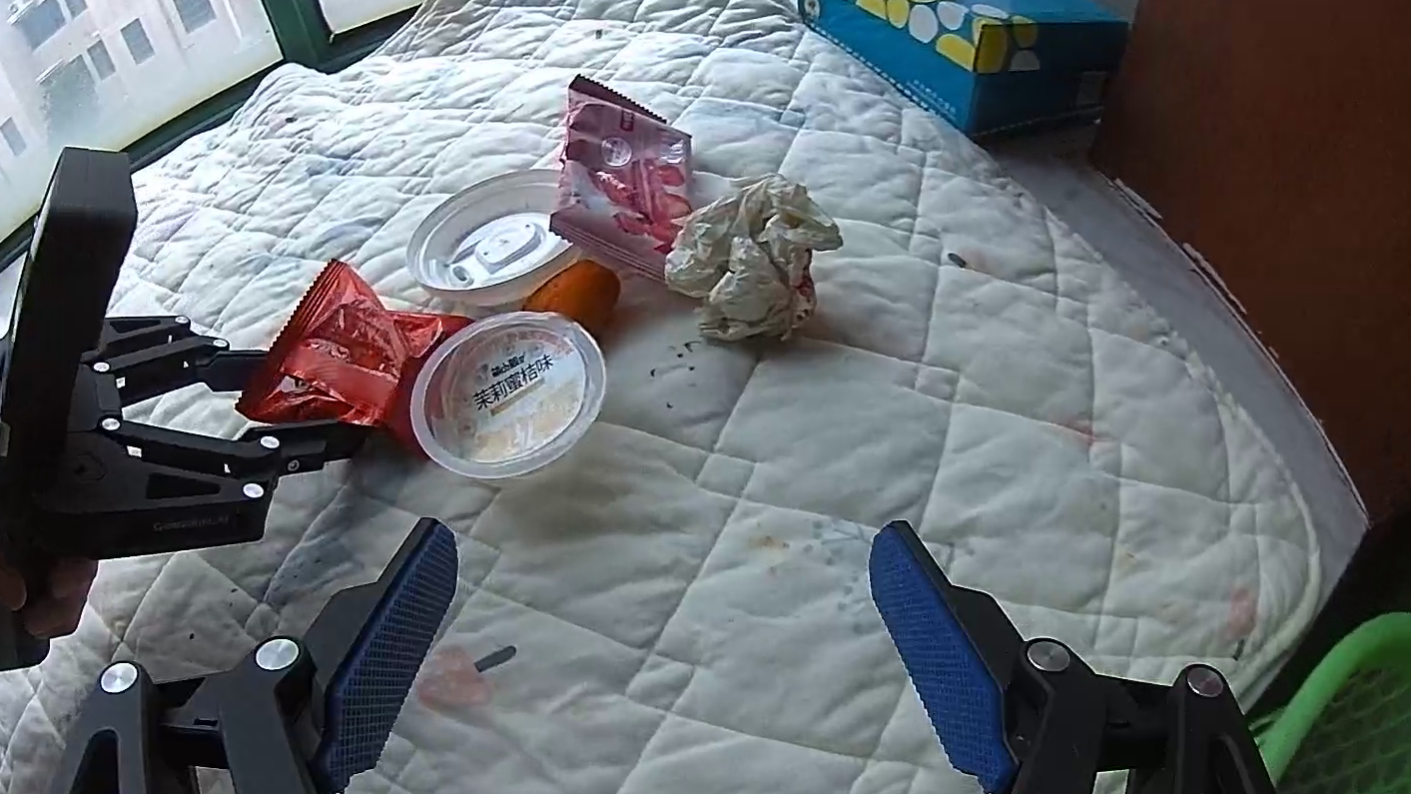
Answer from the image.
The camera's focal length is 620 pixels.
Relative to the camera, the lid @ (515, 388) sits at a depth of 218 millimeters.
The lid @ (515, 388) is approximately 70 millimeters in width.
